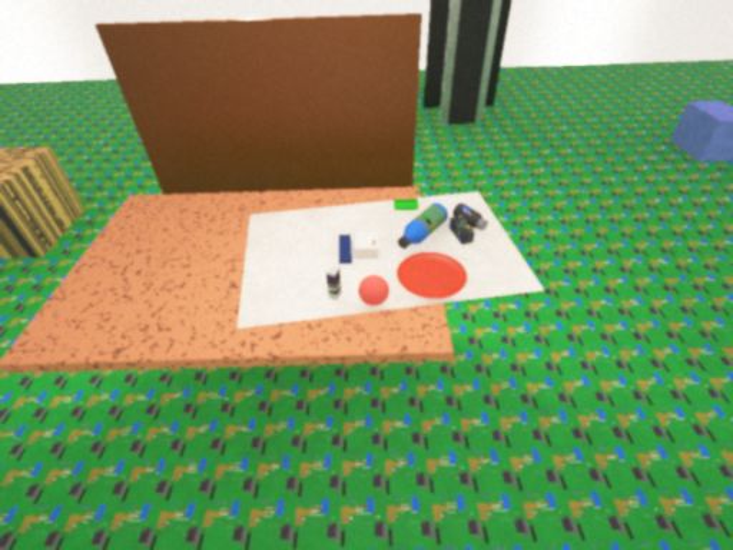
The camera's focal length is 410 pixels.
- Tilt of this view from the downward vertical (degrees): 48
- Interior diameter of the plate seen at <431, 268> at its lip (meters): 0.158
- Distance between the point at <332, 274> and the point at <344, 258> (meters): 0.146
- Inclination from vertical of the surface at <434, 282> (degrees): 90
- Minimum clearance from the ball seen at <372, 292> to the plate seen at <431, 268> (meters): 0.042
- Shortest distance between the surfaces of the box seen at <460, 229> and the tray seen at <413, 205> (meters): 0.114
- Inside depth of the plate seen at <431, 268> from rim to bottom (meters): 0.009
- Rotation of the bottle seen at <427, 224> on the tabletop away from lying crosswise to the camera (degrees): 51
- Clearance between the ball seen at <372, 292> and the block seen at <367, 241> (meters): 0.111
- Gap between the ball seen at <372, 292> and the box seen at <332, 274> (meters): 0.042
